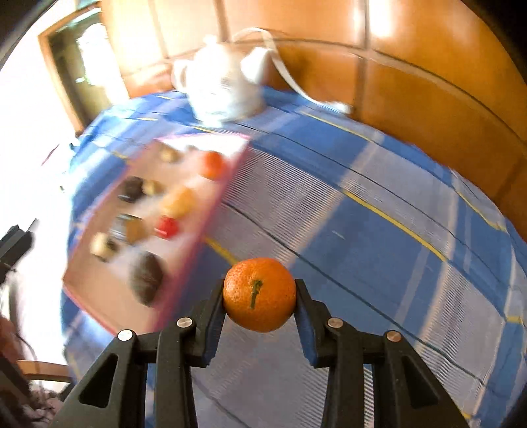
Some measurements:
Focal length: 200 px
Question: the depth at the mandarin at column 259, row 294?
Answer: About 9.1 cm from the camera.

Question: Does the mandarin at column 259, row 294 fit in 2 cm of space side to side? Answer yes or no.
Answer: no

